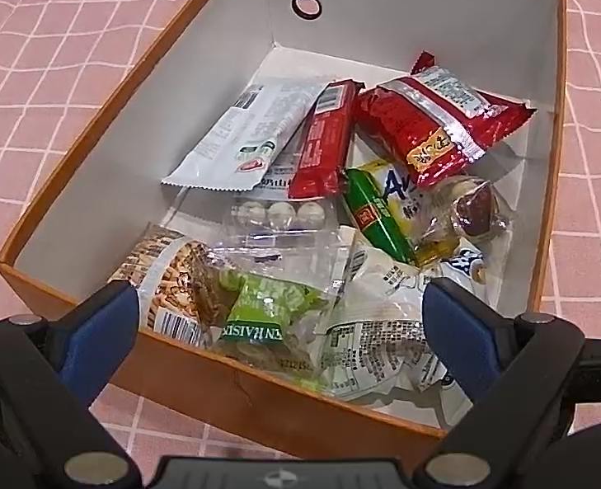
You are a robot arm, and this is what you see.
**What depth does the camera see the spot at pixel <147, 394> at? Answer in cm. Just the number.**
31.8

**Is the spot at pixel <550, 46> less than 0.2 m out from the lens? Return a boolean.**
False

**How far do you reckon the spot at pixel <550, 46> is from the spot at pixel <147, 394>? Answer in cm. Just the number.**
32.7

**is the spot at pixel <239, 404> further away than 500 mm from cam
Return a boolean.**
False

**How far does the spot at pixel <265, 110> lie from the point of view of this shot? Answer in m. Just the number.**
0.407

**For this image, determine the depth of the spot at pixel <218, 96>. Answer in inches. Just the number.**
16.4

